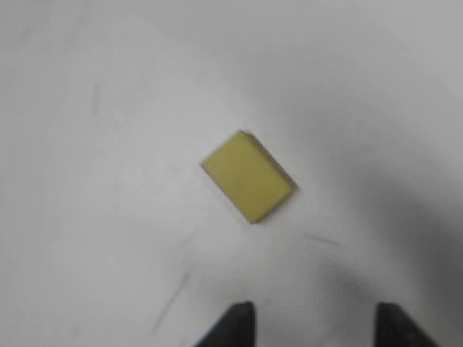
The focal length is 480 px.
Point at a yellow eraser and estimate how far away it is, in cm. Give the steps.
Location: (249, 176)
Edges: (222, 144), (277, 209)
Size in the image = √((277 − 222)² + (209 − 144)²) = 85 px
Real size ≈ 3.2 cm
Distance from the camera = focal length × real size ÷ size in the image = 480 × 3.2 ÷ 85 = 18.1 cm
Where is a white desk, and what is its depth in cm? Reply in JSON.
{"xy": [462, 108], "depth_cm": 19.5}
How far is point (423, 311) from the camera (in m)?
0.198
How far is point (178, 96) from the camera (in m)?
0.196
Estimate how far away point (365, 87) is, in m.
0.195
